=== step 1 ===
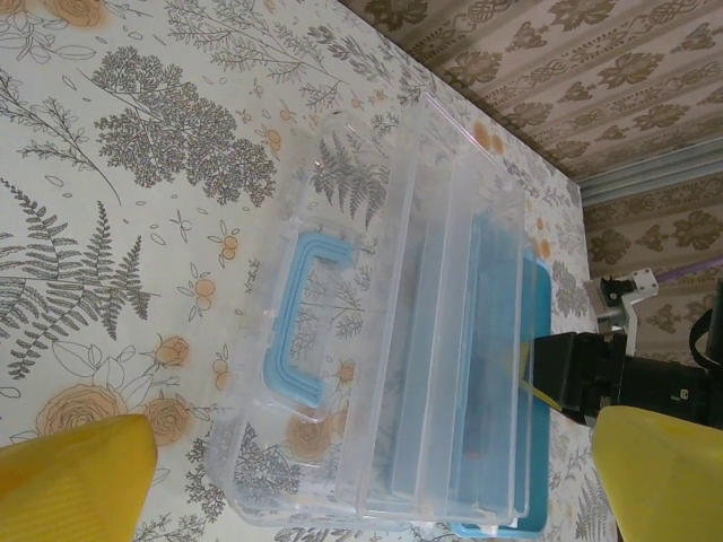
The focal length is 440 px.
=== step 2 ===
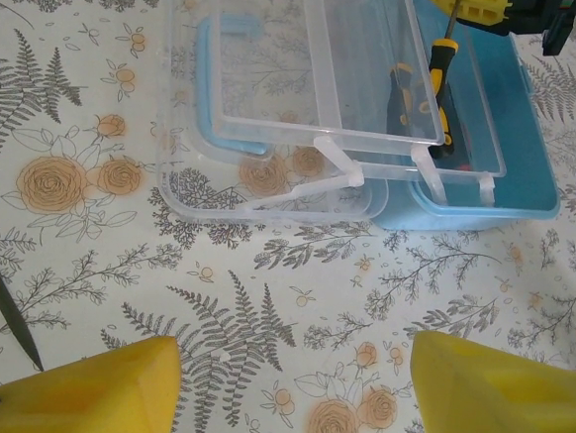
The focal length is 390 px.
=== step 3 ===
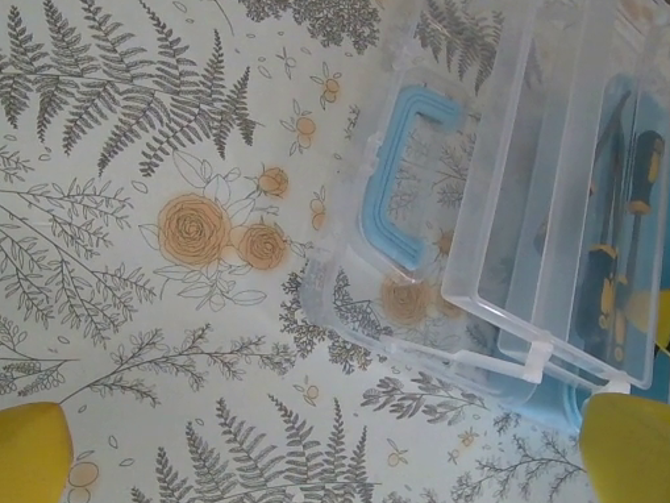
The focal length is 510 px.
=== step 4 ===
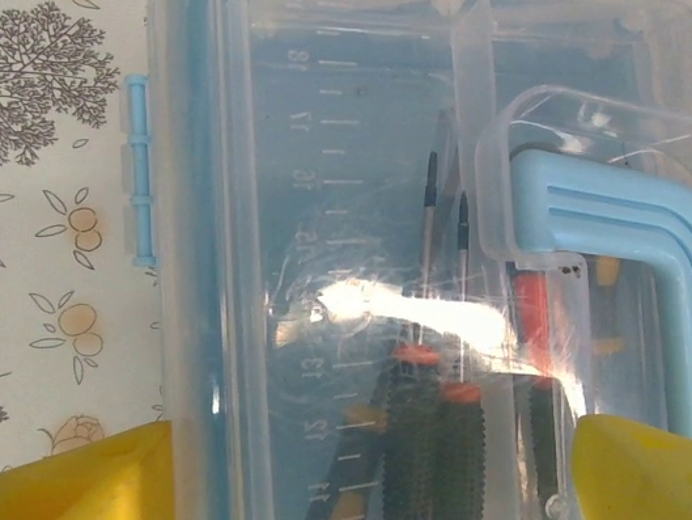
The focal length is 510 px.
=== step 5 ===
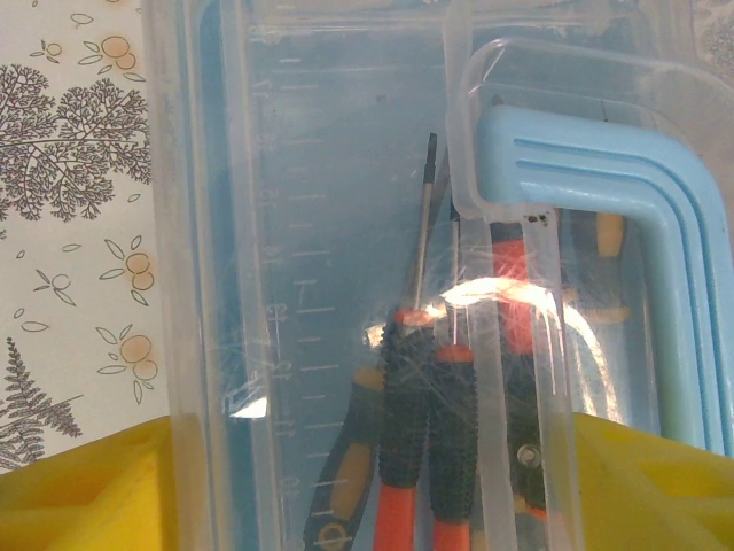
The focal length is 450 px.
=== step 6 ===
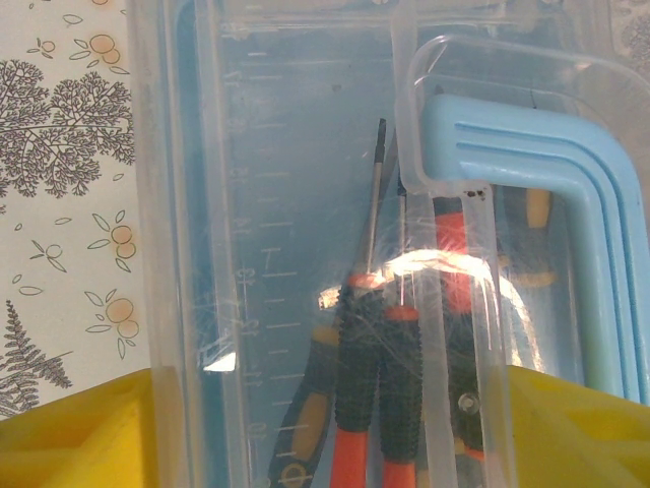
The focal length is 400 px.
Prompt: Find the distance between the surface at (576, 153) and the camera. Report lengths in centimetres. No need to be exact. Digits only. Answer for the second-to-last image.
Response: 10

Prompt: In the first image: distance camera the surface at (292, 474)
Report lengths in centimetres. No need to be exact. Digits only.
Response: 30

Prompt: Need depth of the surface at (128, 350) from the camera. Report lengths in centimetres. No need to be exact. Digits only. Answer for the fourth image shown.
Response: 20

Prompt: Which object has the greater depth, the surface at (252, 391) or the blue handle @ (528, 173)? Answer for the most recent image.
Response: surface at (252, 391)

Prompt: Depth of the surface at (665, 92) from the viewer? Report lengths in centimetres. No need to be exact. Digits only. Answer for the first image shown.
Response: 59

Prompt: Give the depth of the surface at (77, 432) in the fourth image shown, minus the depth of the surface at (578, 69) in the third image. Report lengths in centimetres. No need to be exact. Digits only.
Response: -10

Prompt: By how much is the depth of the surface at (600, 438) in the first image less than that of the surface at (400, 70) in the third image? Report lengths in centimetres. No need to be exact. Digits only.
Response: 28

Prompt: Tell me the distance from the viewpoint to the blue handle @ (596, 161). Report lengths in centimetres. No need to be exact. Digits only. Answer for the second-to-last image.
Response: 10

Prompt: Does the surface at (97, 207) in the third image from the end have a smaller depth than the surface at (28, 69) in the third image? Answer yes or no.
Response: yes

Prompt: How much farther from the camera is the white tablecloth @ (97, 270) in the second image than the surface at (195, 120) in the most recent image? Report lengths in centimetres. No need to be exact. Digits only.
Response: 4

